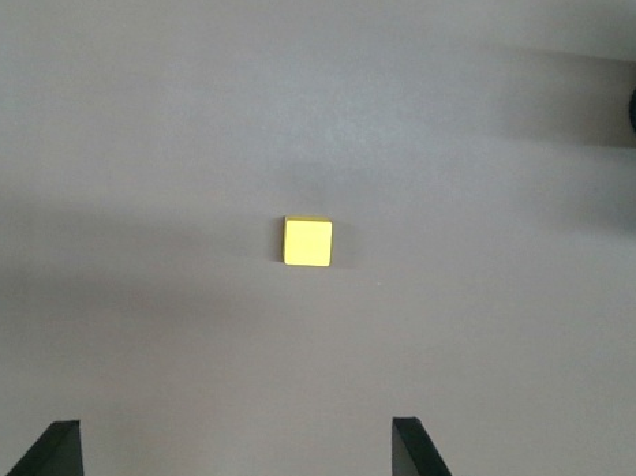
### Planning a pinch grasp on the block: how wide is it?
5.4 centimetres.

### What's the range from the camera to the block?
58.4 centimetres.

